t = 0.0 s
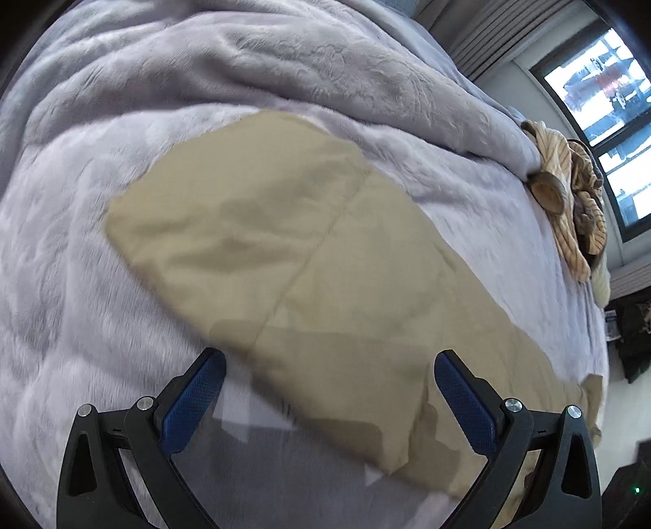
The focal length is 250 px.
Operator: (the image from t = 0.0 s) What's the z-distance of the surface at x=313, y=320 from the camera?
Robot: Depth: 0.089m.
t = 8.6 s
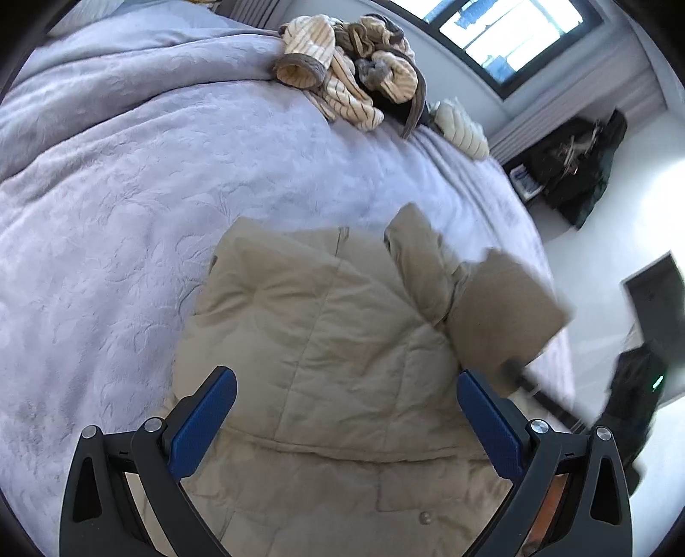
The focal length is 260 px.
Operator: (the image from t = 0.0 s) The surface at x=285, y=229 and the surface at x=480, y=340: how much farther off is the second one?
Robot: by 0.047m
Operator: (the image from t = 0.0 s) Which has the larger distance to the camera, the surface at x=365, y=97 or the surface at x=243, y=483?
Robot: The surface at x=365, y=97, I'd say.
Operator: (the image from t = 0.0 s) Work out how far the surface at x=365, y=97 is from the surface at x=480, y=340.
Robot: Just about 0.201m.
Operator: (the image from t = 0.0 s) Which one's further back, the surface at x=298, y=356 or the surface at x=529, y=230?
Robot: The surface at x=529, y=230 lies farther out.
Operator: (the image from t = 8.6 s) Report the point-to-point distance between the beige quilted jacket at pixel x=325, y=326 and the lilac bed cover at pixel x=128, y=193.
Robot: Best guess: 0.257m.
